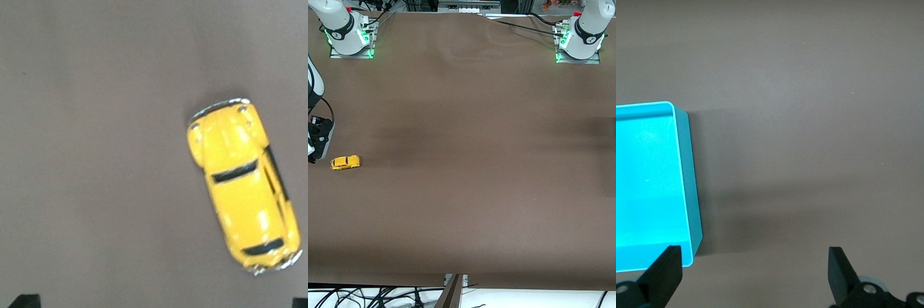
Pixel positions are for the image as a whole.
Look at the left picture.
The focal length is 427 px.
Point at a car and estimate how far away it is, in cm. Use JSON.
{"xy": [246, 189], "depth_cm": 24.4}
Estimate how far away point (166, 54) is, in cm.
27.4
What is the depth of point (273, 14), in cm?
26.1
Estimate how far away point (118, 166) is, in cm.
29.0
